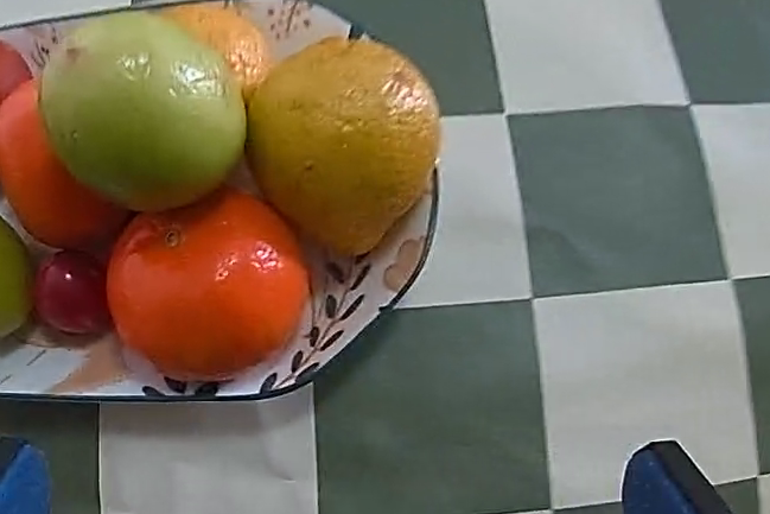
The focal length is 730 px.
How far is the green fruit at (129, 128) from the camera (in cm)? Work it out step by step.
Actual span ≈ 4.9 cm
Edges: (90, 186), (193, 37)
Apparent span = sqrt((193 - 90)^2 + (186 - 37)^2) = 181 px
Depth = focal length * actual span / apparent span = 730 * 4.9 / 181 = 19.8 cm
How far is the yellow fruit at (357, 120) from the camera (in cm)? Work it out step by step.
Actual span ≈ 5.7 cm
Edges: (277, 208), (410, 63)
Apparent span = sqrt((410 - 277)^2 + (208 - 63)^2) = 197 px
Depth = focal length * actual span / apparent span = 730 * 5.7 / 197 = 21.1 cm
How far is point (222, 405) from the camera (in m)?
0.245
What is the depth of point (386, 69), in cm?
20.7
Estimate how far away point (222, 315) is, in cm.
20.3
